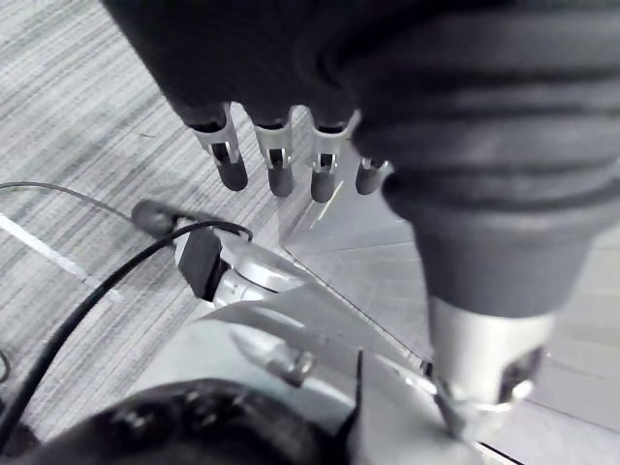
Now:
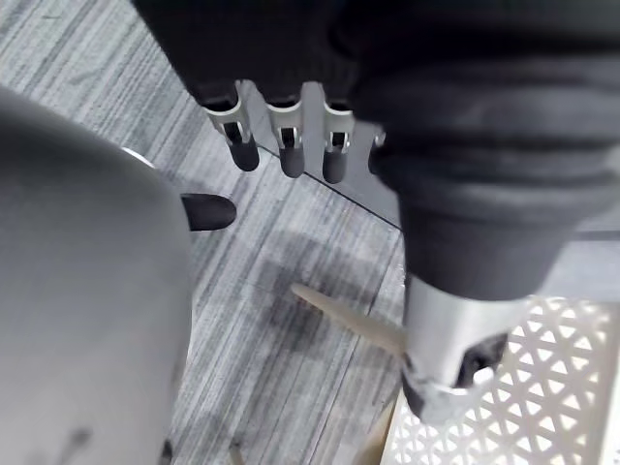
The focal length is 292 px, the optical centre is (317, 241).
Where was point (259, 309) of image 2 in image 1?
hidden
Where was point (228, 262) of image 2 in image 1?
hidden
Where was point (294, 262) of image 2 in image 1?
hidden
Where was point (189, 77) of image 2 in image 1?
on the gripper
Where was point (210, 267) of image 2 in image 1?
hidden
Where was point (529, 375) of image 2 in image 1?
out of view
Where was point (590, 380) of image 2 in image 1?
out of view
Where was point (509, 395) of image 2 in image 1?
out of view
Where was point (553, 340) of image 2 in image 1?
out of view
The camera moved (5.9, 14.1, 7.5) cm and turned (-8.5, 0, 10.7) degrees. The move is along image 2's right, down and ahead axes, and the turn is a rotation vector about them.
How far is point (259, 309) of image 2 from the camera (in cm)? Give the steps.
Match in image 1: hidden, so can't triangulate
Depth by eye ≈ 57.2 cm
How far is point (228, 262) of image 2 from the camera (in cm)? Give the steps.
Match in image 1: hidden, so can't triangulate
Depth by eye ≈ 55.2 cm
